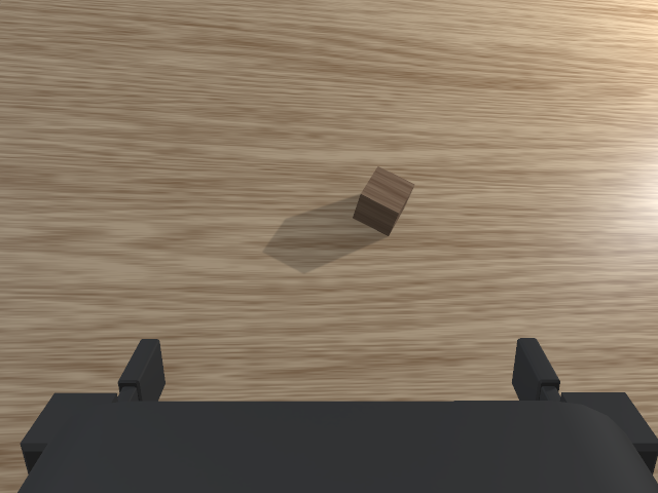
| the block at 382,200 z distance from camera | 400 millimetres |
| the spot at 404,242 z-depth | 419 millimetres |
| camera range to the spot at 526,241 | 437 millimetres |
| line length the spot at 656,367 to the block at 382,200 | 208 millimetres |
